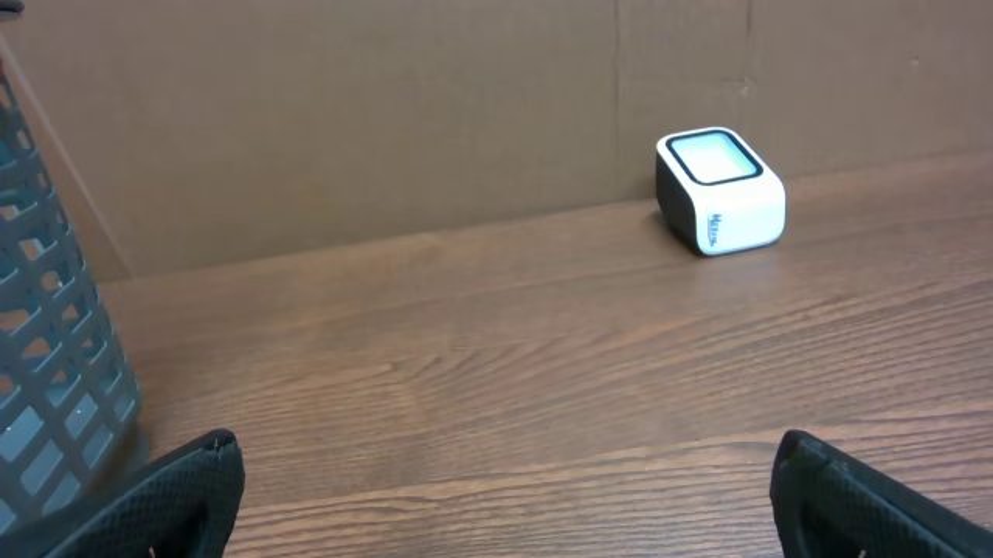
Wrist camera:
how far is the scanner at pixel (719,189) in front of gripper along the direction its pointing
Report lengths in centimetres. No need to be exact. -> 38
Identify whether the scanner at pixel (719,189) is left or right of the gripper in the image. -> right
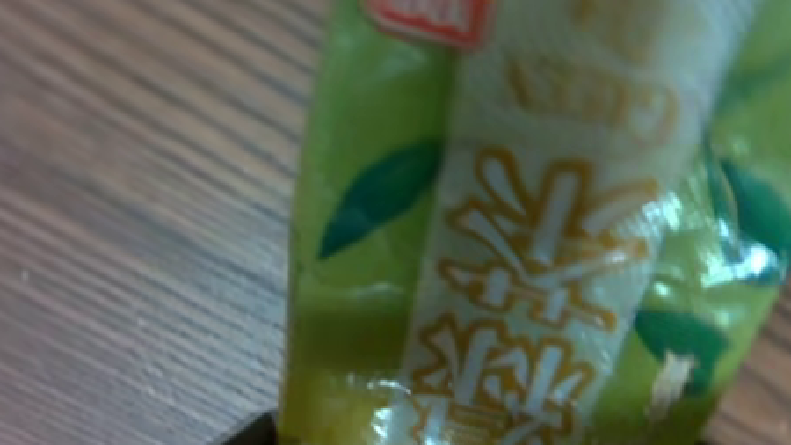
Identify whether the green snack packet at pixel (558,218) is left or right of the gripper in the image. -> right
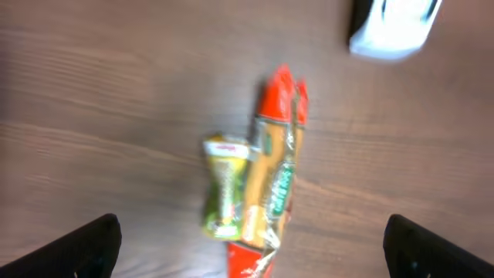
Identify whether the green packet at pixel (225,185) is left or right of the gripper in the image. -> left
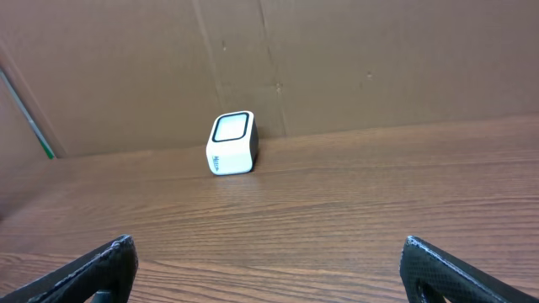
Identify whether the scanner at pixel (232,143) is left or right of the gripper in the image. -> left
